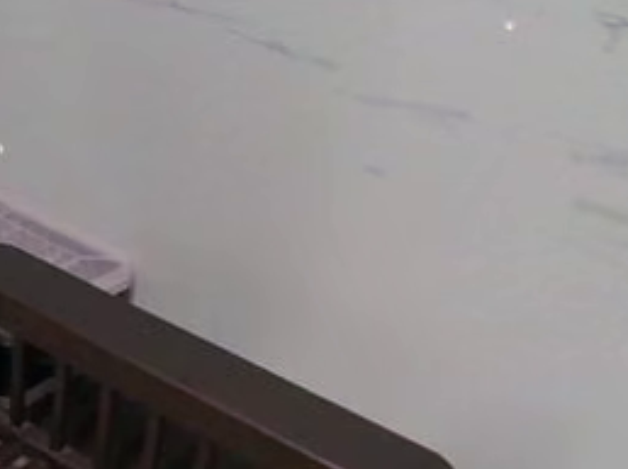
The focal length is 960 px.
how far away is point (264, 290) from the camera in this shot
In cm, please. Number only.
44.4
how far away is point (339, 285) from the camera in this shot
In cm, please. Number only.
42.2
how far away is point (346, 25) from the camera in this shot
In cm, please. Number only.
38.3
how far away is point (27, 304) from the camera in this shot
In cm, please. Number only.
36.0
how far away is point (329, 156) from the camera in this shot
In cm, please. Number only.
40.4
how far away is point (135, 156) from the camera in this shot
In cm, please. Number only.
45.9
